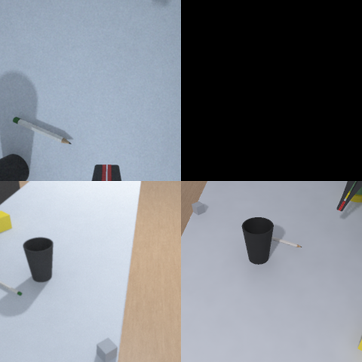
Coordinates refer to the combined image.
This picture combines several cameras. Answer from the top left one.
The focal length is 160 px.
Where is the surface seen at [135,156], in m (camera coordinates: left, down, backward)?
(-0.056, 0.081, -0.197)

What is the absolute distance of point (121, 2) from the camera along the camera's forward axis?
178 millimetres

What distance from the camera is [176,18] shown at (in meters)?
0.16

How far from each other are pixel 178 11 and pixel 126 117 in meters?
0.13

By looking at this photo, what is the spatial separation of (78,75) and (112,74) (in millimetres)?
43

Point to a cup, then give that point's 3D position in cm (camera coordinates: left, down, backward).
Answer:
[1, 175], at (11.3, 11.0, -22.4)

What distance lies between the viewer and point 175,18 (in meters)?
0.16

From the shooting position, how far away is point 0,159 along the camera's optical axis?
251mm

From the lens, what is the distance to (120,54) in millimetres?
186

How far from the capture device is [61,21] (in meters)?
0.21

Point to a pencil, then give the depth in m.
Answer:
(40,130), 0.235 m

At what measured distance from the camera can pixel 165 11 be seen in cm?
16.3

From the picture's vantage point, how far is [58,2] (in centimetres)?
20.6

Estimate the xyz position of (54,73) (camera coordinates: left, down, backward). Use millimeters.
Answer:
(46, -23, -222)
